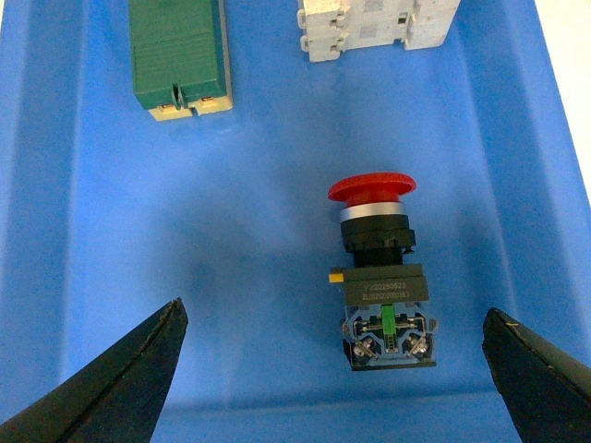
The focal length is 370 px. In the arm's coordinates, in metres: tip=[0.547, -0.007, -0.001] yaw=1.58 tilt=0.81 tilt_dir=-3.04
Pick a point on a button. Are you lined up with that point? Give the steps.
Button: at (383, 286)
Going straight down, the gripper lands at: (326, 317)
Gap right in the picture ≈ 0.022 m
Gap up in the picture ≈ 0.011 m
Picture right, in the arm's axes = (cos(yaw), sin(yaw)) = (cos(1.58), sin(1.58)) = (-0.009, 1.000)
Picture up, in the arm's axes = (-sin(yaw), cos(yaw)) = (-1.000, -0.009)
Move = gap right * picture right + gap up * picture up = 0.022 * (-0.009, 1.000) + 0.011 * (-1.000, -0.009) = (-0.011, 0.022) m
Goal = tip + move = (0.547, -0.007) + (-0.011, 0.022) = (0.536, 0.015) m
Length of the move = sqrt((-0.011)^2 + 0.022^2) = 0.025 m
Lined up (within 0.02 m)? 0.025 >= 0.02, so no
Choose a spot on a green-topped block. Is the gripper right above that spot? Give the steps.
Green-topped block: at (178, 55)
Going straight down, the gripper lands at: (326, 317)
Gap right in the picture ≈ -0.072 m
Gap up in the picture ≈ 0.122 m
Picture right, in the arm's axes = (cos(yaw), sin(yaw)) = (cos(1.58), sin(1.58)) = (-0.009, 1.000)
Picture up, in the arm's axes = (-sin(yaw), cos(yaw)) = (-1.000, -0.009)
Move = gap right * picture right + gap up * picture up = -0.072 * (-0.009, 1.000) + 0.122 * (-1.000, -0.009) = (-0.121, -0.073) m
Goal = tip + move = (0.547, -0.007) + (-0.121, -0.073) = (0.426, -0.080) m
Length of the move = sqrt((-0.121)^2 + (-0.073)^2) = 0.141 m
Lined up (within 0.02 m)? 0.141 >= 0.02, so no
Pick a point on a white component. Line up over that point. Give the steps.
White component: at (377, 26)
Going straight down, the gripper lands at: (326, 317)
Gap right in the picture ≈ 0.026 m
Gap up in the picture ≈ 0.143 m
Picture right, in the arm's axes = (cos(yaw), sin(yaw)) = (cos(1.58), sin(1.58)) = (-0.009, 1.000)
Picture up, in the arm's axes = (-sin(yaw), cos(yaw)) = (-1.000, -0.009)
Move = gap right * picture right + gap up * picture up = 0.026 * (-0.009, 1.000) + 0.143 * (-1.000, -0.009) = (-0.143, 0.025) m
Goal = tip + move = (0.547, -0.007) + (-0.143, 0.025) = (0.404, 0.018) m
Length of the move = sqrt((-0.143)^2 + 0.025^2) = 0.145 m
Lined up before the move (within 0.02 m)? 0.145 >= 0.02, so no
